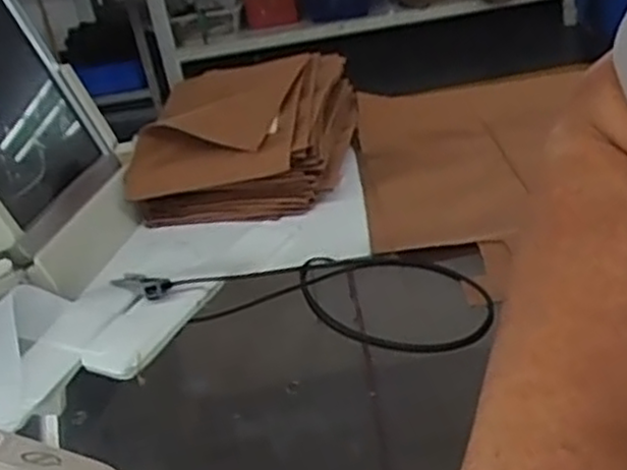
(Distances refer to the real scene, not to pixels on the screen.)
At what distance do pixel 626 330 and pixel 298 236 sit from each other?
34.3 centimetres

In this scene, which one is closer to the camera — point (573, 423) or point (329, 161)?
point (573, 423)

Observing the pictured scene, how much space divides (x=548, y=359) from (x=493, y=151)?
0.409 meters

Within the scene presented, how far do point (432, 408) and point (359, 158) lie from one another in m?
0.244

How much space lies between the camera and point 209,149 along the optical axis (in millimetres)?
623

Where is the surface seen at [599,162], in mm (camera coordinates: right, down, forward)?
(123, -31, 331)

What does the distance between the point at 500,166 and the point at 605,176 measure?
0.324 meters

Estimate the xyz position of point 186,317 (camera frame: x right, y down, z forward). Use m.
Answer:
(-0.082, 0.054, 0.494)

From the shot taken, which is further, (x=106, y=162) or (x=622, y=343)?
(x=106, y=162)

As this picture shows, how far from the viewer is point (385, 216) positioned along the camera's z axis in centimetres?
60.7

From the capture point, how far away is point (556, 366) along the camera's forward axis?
11.29 inches

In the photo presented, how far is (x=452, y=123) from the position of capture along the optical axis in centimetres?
72.1

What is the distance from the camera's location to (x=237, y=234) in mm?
622

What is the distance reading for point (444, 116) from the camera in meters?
0.723

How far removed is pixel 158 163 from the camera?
628 millimetres

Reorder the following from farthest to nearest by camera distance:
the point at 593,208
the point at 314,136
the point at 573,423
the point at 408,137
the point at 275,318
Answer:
the point at 408,137 → the point at 314,136 → the point at 275,318 → the point at 593,208 → the point at 573,423

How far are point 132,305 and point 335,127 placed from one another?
0.284m

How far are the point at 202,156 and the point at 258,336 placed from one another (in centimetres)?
17.3

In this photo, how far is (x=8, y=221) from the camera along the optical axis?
0.510m

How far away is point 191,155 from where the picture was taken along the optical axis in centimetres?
62.2

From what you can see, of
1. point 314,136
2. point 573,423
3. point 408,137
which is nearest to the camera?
point 573,423

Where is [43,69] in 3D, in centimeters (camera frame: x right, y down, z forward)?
(-21.2, -13.0, 59.9)
